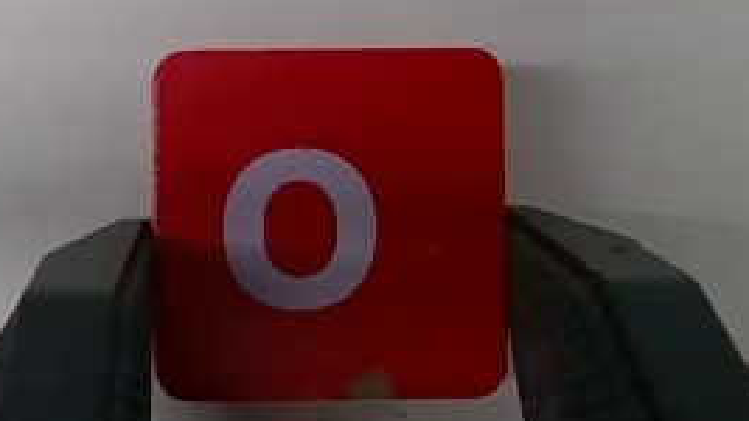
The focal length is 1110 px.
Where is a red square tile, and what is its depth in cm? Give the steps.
Position in the image: (329, 217)
Opposite edges: (155, 226), (503, 223)
Apparent size = √((503 - 155)² + (226 - 223)²) = 348 px
True size ≈ 3.0 cm
Depth = focal length · true size / apparent size = 1110 · 3.0 / 348 = 9.6 cm
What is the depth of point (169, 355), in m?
0.096
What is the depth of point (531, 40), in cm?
12.6
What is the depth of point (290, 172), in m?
0.097
